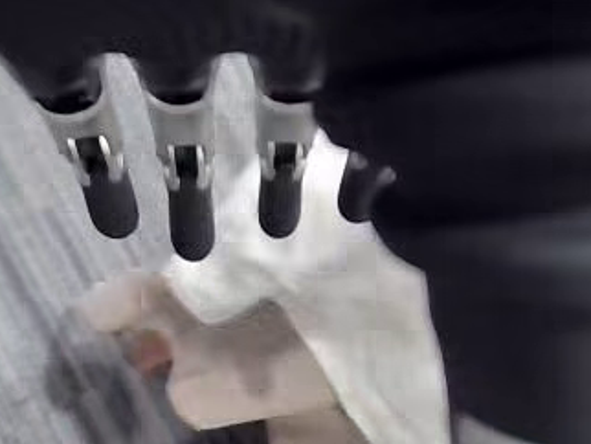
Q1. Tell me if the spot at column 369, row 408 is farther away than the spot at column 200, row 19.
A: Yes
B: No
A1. A

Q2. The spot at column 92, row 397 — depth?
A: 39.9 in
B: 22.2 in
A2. B

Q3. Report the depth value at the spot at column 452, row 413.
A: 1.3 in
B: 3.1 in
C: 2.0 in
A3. B

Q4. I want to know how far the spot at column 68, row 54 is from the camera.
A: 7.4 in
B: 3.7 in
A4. B

